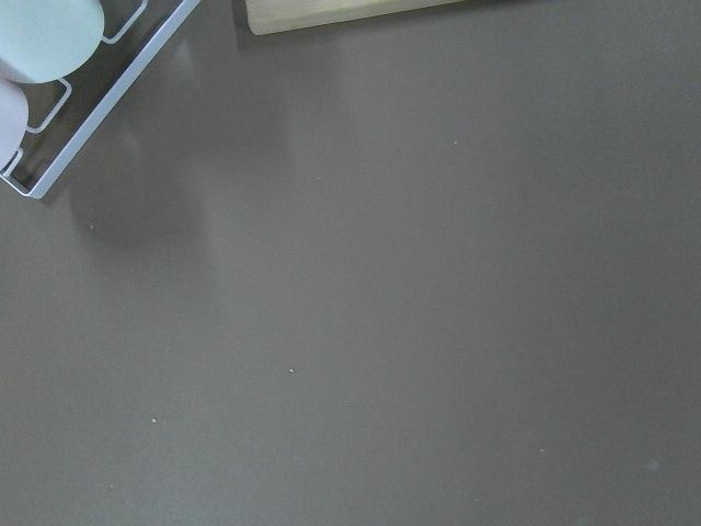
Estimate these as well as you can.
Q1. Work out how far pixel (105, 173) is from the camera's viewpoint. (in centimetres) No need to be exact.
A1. 39 centimetres.

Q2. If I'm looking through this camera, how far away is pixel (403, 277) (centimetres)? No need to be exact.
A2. 37 centimetres.

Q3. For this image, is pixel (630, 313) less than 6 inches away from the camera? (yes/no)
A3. No.

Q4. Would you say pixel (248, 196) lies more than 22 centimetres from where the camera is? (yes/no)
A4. Yes.

